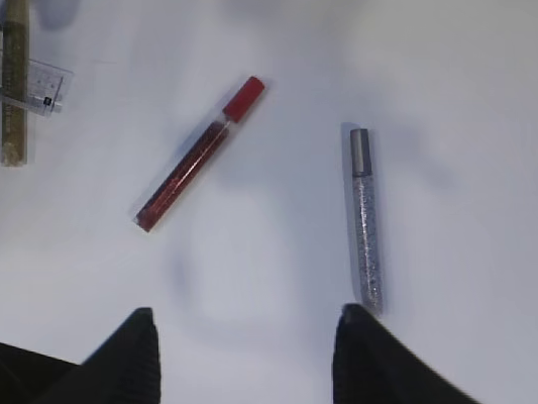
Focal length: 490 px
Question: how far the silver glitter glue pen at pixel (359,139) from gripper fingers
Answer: 9.6 in.

